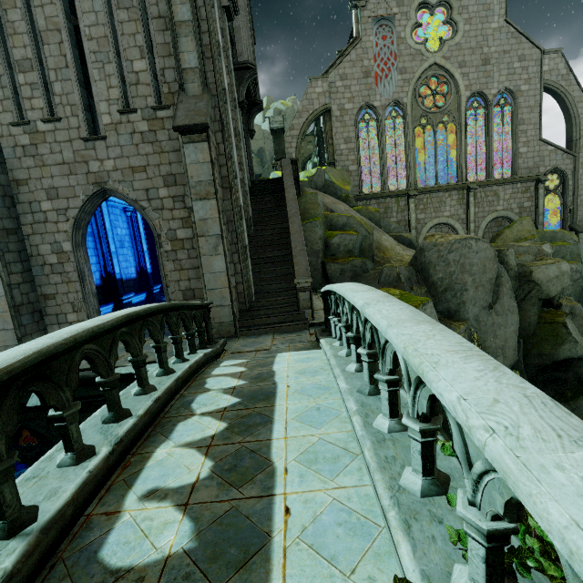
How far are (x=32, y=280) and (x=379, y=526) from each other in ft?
39.3

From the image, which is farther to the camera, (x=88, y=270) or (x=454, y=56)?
(x=454, y=56)

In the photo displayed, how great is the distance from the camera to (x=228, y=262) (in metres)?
8.59

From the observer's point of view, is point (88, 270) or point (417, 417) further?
point (88, 270)

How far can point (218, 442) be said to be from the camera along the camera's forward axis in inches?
129

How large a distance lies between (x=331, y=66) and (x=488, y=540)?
28736 mm

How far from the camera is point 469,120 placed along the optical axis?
95.6 feet

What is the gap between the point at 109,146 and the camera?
906cm

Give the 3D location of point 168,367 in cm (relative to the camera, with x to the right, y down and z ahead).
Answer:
(-203, 126, 482)

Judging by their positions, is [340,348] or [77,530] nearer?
[77,530]

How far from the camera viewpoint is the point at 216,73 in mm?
8531

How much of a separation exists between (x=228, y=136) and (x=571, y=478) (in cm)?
1007

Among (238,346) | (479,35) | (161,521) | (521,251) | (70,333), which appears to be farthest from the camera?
(479,35)

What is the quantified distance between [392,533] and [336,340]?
4.13 metres

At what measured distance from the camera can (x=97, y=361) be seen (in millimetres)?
3221

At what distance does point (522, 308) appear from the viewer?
11.1 m

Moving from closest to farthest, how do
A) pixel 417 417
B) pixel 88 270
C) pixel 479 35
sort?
pixel 417 417 < pixel 88 270 < pixel 479 35

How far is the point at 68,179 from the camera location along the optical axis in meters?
9.21

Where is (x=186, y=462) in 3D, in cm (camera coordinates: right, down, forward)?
(-109, 177, 302)

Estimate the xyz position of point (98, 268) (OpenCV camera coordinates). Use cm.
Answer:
(-857, -103, 1297)

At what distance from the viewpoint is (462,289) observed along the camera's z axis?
9.89m

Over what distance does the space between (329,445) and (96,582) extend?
80.8 inches

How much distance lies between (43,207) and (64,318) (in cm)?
366
